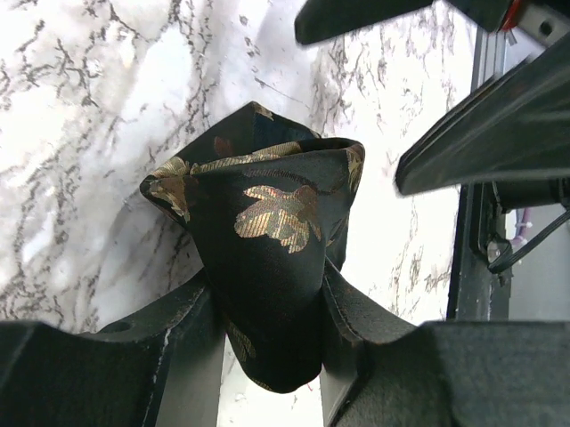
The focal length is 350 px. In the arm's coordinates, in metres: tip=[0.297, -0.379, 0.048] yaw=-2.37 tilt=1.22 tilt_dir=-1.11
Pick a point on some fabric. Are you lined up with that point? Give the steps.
Fabric: at (262, 190)
Going straight down, the gripper lands at: (272, 261)
Gap right in the image ≈ -0.039 m
Gap up in the image ≈ 0.011 m
Image right, in the arm's axes = (cos(yaw), sin(yaw)) = (cos(-2.37), sin(-2.37)) = (-0.717, -0.697)
Image up, in the arm's axes = (-sin(yaw), cos(yaw)) = (0.697, -0.717)
Move = gap right * image right + gap up * image up = -0.039 * (-0.717, -0.697) + 0.011 * (0.697, -0.717) = (0.036, 0.019) m
Target = tip + move = (0.297, -0.379) + (0.036, 0.019) = (0.333, -0.360) m
Length of the move = sqrt(0.036^2 + 0.019^2) = 0.041 m
Lined up (within 0.02 m)? 0.041 >= 0.02, so no
